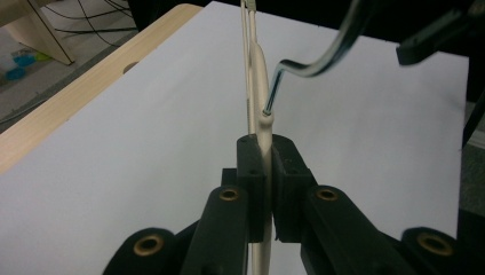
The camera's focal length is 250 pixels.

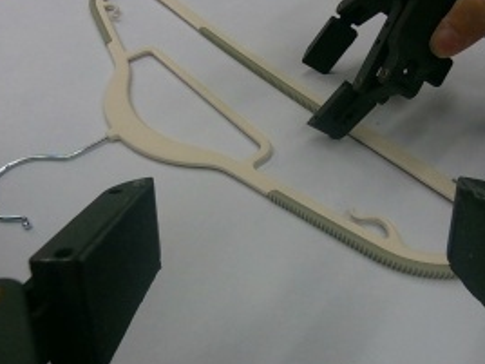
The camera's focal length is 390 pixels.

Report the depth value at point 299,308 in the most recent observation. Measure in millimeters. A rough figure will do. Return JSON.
{"estimate_mm": 180}
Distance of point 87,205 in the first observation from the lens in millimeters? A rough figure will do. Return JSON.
{"estimate_mm": 286}
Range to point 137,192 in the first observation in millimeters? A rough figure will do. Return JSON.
{"estimate_mm": 293}
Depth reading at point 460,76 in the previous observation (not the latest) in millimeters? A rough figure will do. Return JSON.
{"estimate_mm": 403}
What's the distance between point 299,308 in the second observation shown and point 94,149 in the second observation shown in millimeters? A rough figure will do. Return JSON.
{"estimate_mm": 158}
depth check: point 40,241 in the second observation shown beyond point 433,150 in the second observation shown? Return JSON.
{"estimate": false}
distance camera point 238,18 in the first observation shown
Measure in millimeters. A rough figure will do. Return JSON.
{"estimate_mm": 523}
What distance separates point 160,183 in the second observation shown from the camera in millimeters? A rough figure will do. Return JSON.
{"estimate_mm": 231}
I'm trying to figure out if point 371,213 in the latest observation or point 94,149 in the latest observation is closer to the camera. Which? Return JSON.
{"estimate": "point 371,213 in the latest observation"}
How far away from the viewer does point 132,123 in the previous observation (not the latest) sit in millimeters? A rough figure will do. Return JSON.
{"estimate_mm": 358}
